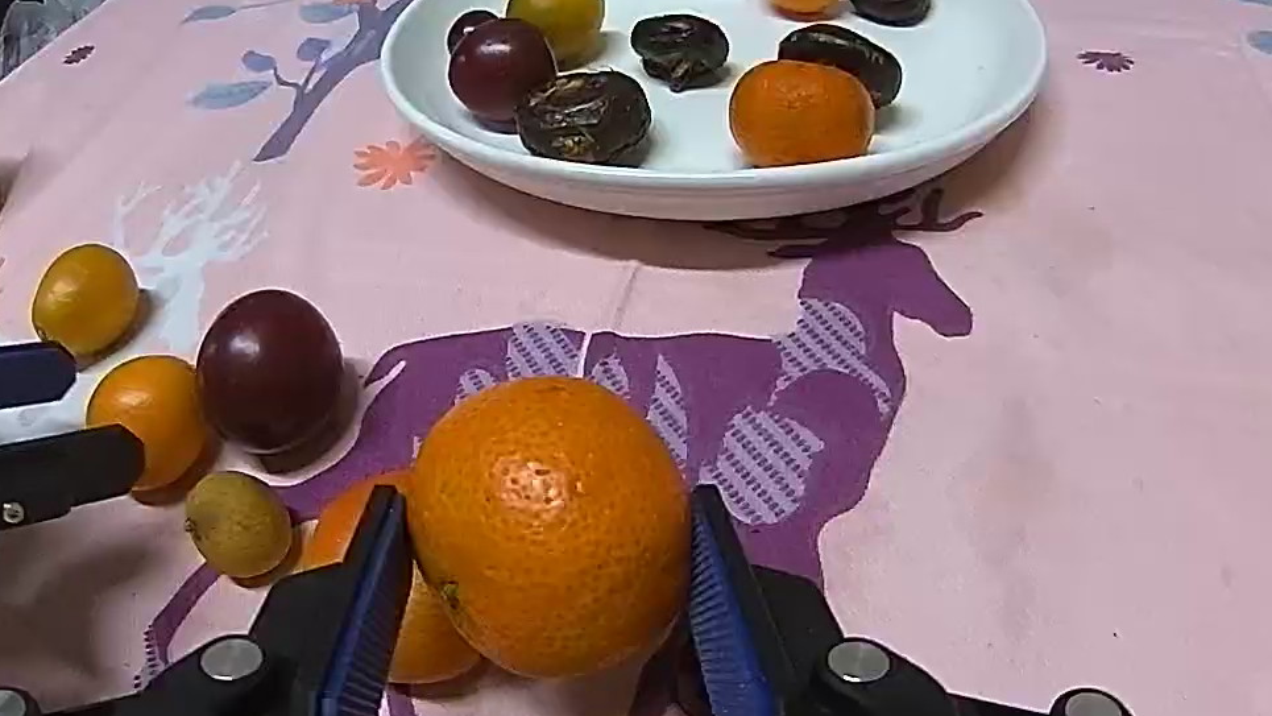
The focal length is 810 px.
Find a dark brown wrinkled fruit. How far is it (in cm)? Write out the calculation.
Position in the image: (591, 115)
Edges: (516, 117), (650, 117)
Size in the image = 650 - 516 = 134 px
Real size ≈ 4.2 cm
Distance from the camera = focal length * real size / size in the image = 810 * 4.2 / 134 = 25.4 cm
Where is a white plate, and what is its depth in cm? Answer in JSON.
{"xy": [978, 56], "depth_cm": 27.6}
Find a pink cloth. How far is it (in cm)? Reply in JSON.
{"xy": [1176, 406], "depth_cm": 15.8}
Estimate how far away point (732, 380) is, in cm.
19.7
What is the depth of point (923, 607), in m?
0.145
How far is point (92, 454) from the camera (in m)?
0.165
